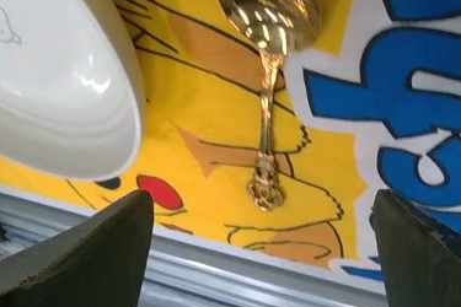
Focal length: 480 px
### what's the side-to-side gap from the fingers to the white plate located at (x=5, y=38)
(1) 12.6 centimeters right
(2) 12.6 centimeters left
(2) 12.6 centimeters left

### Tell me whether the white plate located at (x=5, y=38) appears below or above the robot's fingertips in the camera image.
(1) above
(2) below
(1) above

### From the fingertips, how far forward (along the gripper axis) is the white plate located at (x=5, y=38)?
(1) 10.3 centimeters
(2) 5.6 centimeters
(1) 10.3 centimeters

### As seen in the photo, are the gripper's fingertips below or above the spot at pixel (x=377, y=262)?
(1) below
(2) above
(2) above

